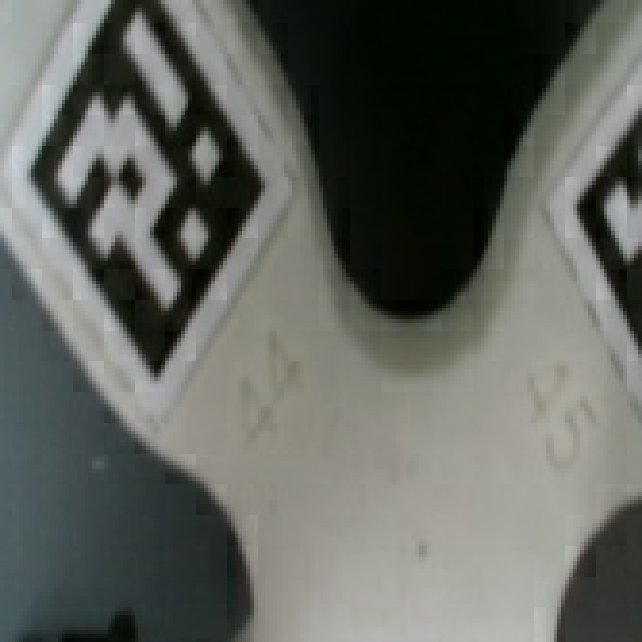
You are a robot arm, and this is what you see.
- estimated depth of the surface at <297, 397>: 75 mm
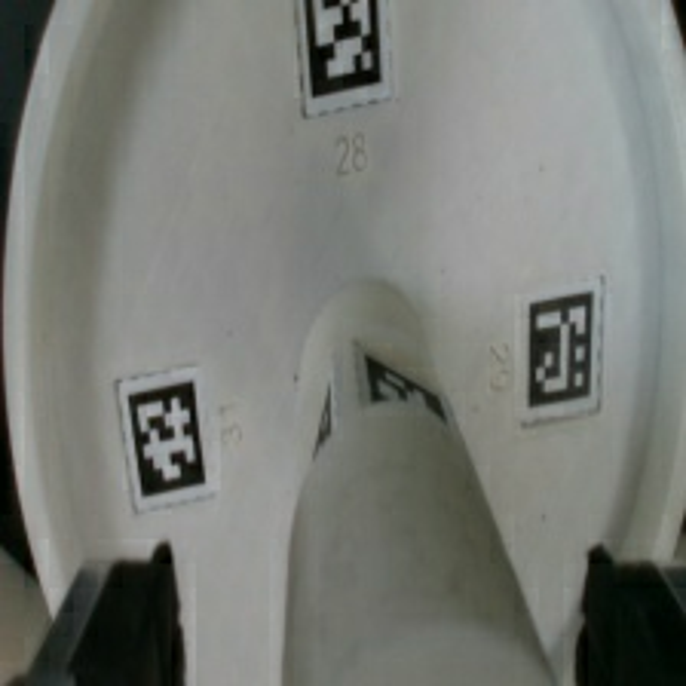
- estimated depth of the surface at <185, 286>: 143 mm
